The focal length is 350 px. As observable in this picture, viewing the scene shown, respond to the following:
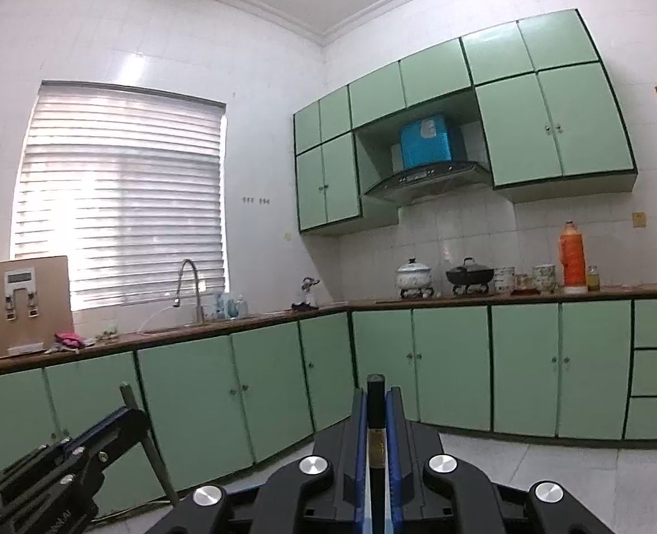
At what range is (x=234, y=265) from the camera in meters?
2.30

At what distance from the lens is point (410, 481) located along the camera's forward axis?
0.219 feet

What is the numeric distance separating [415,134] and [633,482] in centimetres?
233.0

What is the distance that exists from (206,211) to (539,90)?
2.13 m

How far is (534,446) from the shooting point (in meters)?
1.35

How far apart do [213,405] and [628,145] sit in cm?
235.9

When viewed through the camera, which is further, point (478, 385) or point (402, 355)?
point (402, 355)

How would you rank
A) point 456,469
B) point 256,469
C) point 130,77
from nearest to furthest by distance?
point 456,469, point 256,469, point 130,77

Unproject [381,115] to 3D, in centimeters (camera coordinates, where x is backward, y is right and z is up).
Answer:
(-216.1, 32.4, 103.2)

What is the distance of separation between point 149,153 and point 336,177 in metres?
1.32

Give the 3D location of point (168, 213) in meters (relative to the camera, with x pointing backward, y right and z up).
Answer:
(-2.001, -1.015, 0.359)

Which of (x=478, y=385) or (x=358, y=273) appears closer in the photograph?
(x=478, y=385)

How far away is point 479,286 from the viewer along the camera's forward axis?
75.64 inches

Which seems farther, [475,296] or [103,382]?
[475,296]

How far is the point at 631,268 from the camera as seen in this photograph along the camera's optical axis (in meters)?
1.43

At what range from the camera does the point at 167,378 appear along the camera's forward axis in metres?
1.35

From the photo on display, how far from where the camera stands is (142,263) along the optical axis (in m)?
1.84

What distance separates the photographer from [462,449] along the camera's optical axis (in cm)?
152.0

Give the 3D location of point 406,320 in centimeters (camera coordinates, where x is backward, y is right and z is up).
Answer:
(-193.9, 45.1, -30.5)

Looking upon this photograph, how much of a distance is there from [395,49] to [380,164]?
1188mm

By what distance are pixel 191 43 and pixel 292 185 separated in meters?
1.52

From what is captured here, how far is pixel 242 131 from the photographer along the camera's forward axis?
246.0cm

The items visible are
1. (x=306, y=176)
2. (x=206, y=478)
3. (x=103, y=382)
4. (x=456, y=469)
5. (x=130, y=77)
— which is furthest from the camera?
(x=306, y=176)
